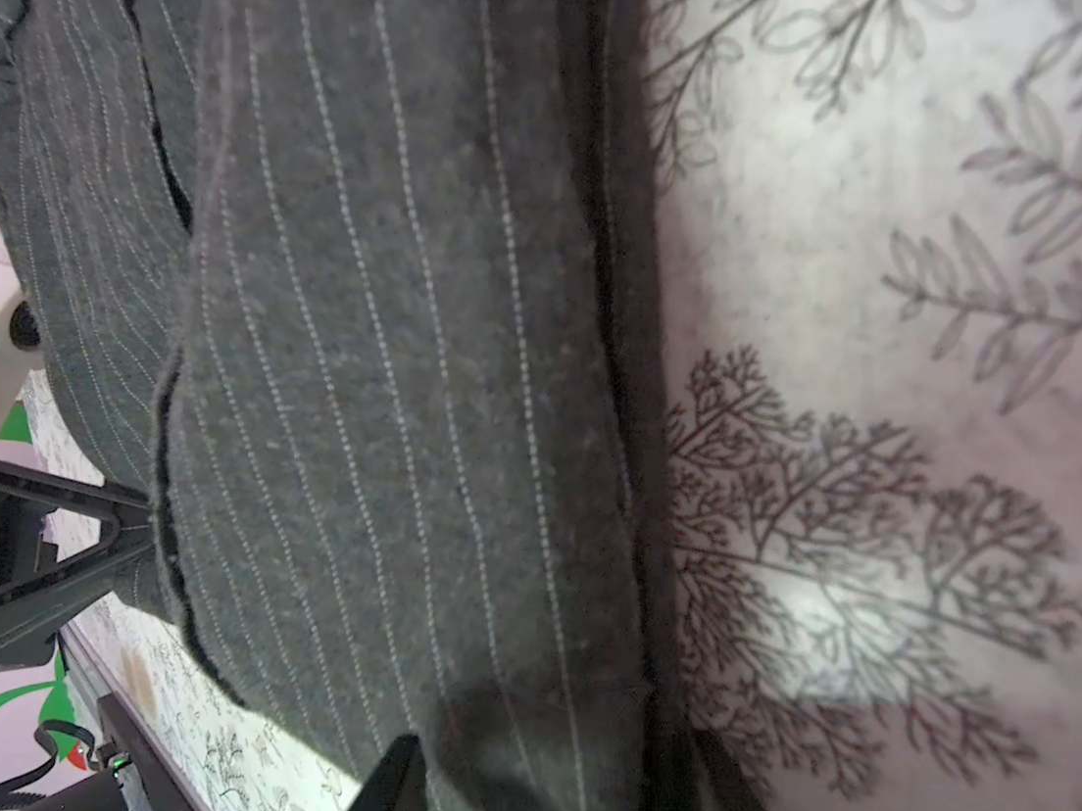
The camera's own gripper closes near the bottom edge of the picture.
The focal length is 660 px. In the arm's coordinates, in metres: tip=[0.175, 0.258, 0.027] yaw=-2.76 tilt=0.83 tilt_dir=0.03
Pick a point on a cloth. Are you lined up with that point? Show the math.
Cloth: at (288, 40)
Spot straight below the gripper: (550, 776)
Offset right in the image ≈ -0.024 m
Offset up in the image ≈ 0.091 m
Image right, in the arm's axes = (cos(yaw), sin(yaw)) = (cos(-2.76), sin(-2.76)) = (-0.928, -0.372)
Image up, in the arm's axes = (-sin(yaw), cos(yaw)) = (0.372, -0.928)
Move = offset right × image right + offset up × image up = -0.024 × (-0.928, -0.372) + 0.091 × (0.372, -0.928) = (0.056, -0.076) m
Target = tip + move = (0.175, 0.258) + (0.056, -0.076) = (0.231, 0.182) m
Distance to move = √(0.056² + (-0.076)²) = 0.094 m
Lined up (within 0.02 m)? 0.094 ≥ 0.02, so no
